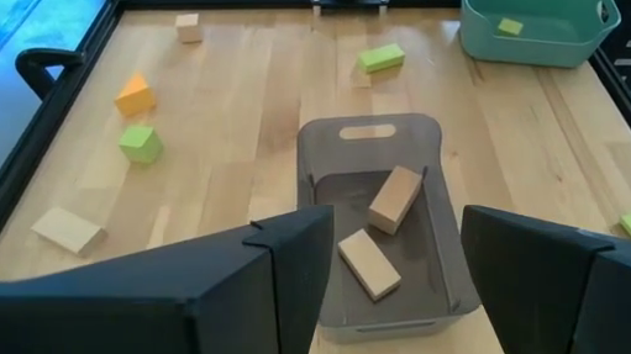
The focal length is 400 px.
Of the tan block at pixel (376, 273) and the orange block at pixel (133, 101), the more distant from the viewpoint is the orange block.
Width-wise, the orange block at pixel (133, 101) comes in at 4.3 cm.
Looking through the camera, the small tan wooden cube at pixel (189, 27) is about 58.6 cm away.
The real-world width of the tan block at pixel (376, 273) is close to 3.3 cm.
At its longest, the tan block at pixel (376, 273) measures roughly 6.2 cm.
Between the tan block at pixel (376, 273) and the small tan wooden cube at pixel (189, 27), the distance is 45.7 cm.
